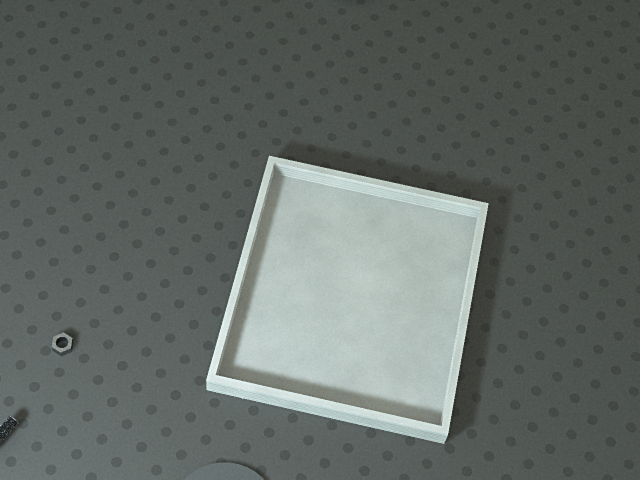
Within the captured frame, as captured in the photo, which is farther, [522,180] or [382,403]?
[522,180]

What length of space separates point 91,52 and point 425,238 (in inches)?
14.49

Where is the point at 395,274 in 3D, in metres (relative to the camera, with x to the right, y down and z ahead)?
(0.066, 0.030, 1.132)

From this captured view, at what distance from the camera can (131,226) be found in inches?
44.93

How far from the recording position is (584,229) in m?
1.170

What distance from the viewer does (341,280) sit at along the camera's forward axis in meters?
1.125

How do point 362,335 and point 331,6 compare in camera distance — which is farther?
point 331,6

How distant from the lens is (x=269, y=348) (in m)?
1.090

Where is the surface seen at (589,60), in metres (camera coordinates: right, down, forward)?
(0.265, -0.176, 1.263)

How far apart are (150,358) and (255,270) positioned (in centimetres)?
12.1

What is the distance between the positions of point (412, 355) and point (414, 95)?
27.2 cm

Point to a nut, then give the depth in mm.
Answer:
[60,339], 1080 mm

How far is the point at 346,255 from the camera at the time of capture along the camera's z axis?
3.733 ft

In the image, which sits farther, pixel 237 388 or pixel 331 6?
pixel 331 6

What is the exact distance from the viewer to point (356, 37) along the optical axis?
125.8 centimetres

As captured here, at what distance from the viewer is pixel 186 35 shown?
4.089 feet

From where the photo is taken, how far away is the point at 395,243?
114.7 cm

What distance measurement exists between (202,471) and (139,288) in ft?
0.576
